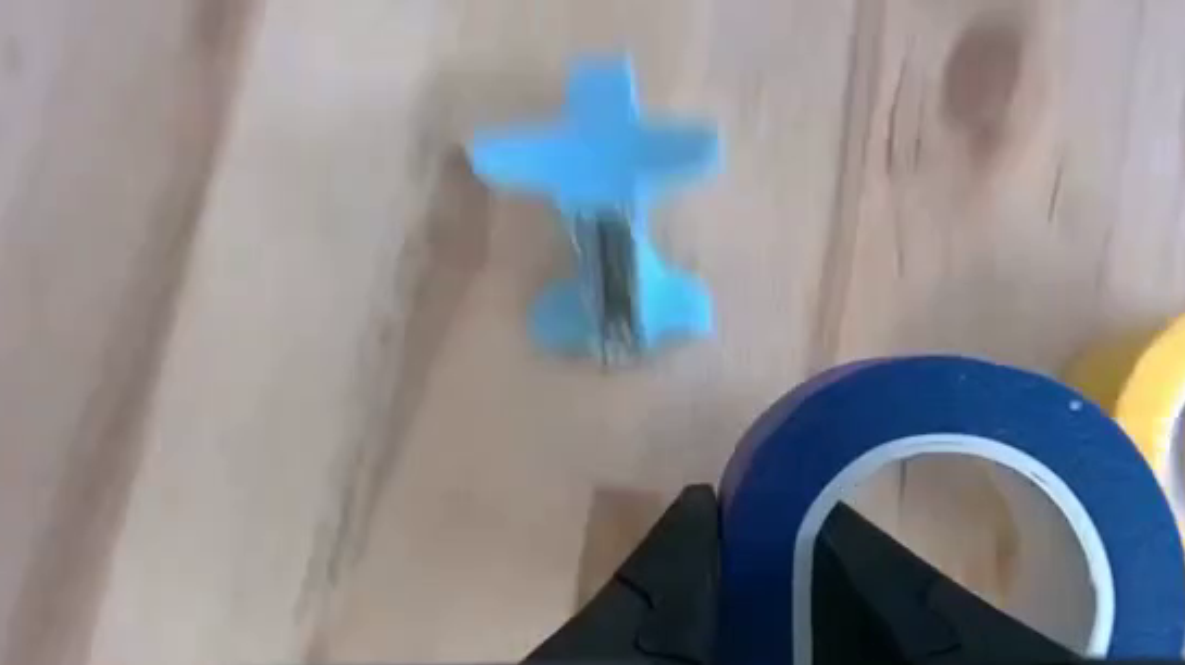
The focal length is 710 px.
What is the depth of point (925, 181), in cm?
15.4
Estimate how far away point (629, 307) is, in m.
0.137
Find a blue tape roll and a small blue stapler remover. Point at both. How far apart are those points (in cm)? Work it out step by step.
Blue tape roll: pixel (883, 411), depth ≈ 8.8 cm
Small blue stapler remover: pixel (603, 159), depth ≈ 10.8 cm
Offset across the image ≈ 5.3 cm
Depth offset = 10.8 - 8.8 = 2.0 cm
Distance = √(offset across the image² + depth offset²) = √(5.3² + 2.0²) = 5.7 cm
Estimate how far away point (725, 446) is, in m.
0.146
